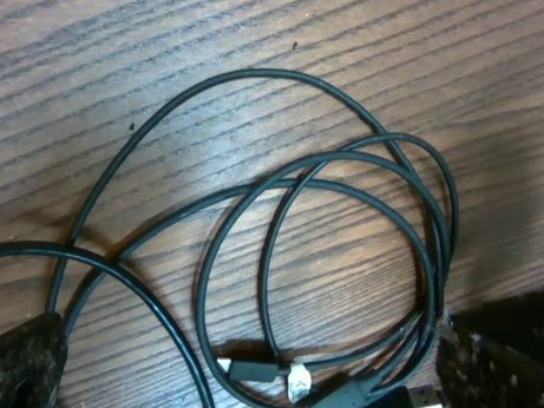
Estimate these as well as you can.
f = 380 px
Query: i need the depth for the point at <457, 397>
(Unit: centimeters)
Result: About 9.0cm
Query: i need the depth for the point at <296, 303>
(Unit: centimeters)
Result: About 17.7cm
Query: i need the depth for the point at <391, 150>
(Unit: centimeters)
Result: About 18.5cm
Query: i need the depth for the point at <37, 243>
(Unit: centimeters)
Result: About 14.0cm
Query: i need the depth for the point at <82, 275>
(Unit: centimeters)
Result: About 14.7cm
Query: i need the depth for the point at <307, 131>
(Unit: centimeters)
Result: About 17.1cm
